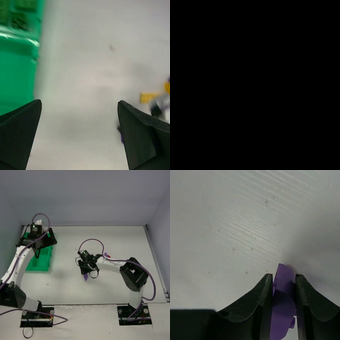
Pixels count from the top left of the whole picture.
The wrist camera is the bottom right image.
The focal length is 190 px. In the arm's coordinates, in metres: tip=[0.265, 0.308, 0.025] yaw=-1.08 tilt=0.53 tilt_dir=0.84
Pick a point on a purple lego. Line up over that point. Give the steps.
Purple lego: at (284, 303)
Going straight down, the gripper lands at: (283, 278)
Gap right in the picture ≈ 0.004 m
Gap up in the picture ≈ -0.010 m
Picture right, in the arm's axes = (cos(yaw), sin(yaw)) = (cos(-1.08), sin(-1.08)) = (0.471, -0.882)
Picture up, in the arm's axes = (-sin(yaw), cos(yaw)) = (0.882, 0.471)
Move = gap right * picture right + gap up * picture up = 0.004 * (0.471, -0.882) + (-0.010) * (0.882, 0.471) = (-0.007, -0.008) m
New position = tip + move = (0.265, 0.308) + (-0.007, -0.008) = (0.258, 0.300) m
Length of the move = sqrt((-0.007)^2 + (-0.008)^2) = 0.011 m
Already lined up (within 0.02 m)? 0.011 < 0.02, so yes
